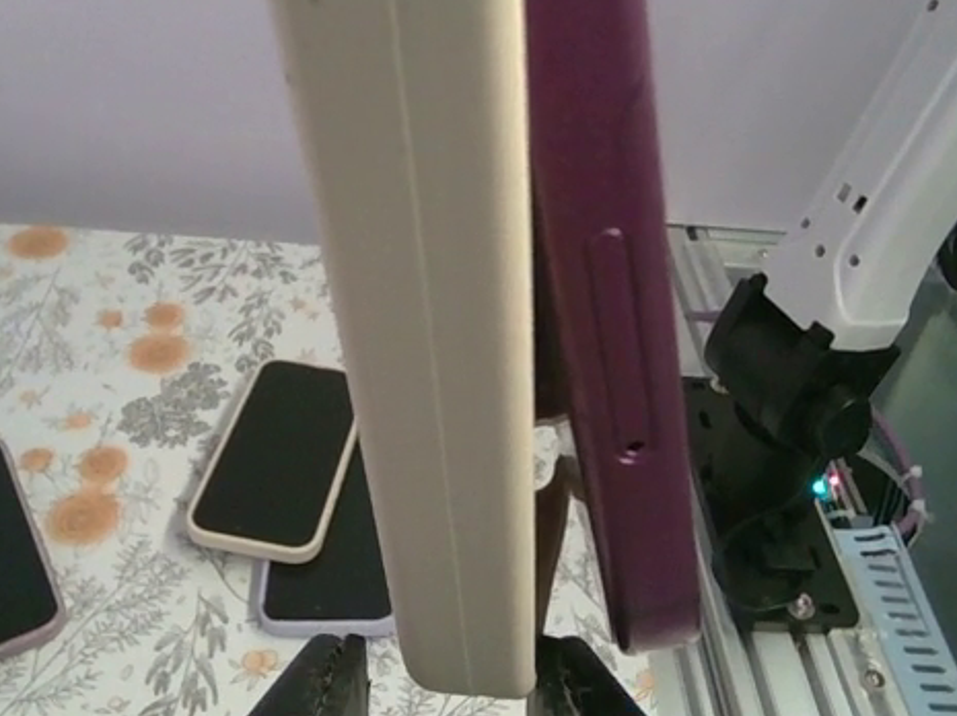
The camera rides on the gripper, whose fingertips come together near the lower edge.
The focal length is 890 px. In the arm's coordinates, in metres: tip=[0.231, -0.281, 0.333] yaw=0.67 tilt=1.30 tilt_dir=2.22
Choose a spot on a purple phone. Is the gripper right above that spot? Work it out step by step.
Purple phone: pixel (610, 284)
Where the gripper would land: (449, 685)
Gap right in the picture ≈ 0.006 m
Gap up in the picture ≈ -0.004 m
Picture right, in the arm's axes = (cos(yaw), sin(yaw)) = (cos(0.67), sin(0.67)) = (0.784, 0.621)
Picture up, in the arm's axes = (-sin(yaw), cos(yaw)) = (-0.621, 0.784)
Move = gap right · picture right + gap up · picture up = 0.006 · (0.784, 0.621) + (-0.004) · (-0.621, 0.784) = (0.007, 0.001) m
Target = tip + move = (0.231, -0.281) + (0.007, 0.001) = (0.238, -0.280) m
Distance to move = √(0.007² + 0.001²) = 0.007 m
Lined up (within 0.02 m)? 0.007 < 0.02, so yes
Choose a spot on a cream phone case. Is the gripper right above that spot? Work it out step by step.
Cream phone case: pixel (410, 284)
Where the gripper would land: (449, 685)
Gap right in the picture ≈ -0.007 m
Gap up in the picture ≈ -0.005 m, after correcting for the viewing angle (in raw pixels, the point is above the landing spot)
Picture right, in the arm's axes = (cos(yaw), sin(yaw)) = (cos(0.67), sin(0.67)) = (0.784, 0.621)
Picture up, in the arm's axes = (-sin(yaw), cos(yaw)) = (-0.621, 0.784)
Move = gap right · picture right + gap up · picture up = -0.007 · (0.784, 0.621) + (-0.005) · (-0.621, 0.784) = (-0.002, -0.008) m
Target = tip + move = (0.231, -0.281) + (-0.002, -0.008) = (0.229, -0.289) m
Distance to move = √((-0.002)² + (-0.008)²) = 0.008 m
Lined up (within 0.02 m)? 0.008 < 0.02, so yes
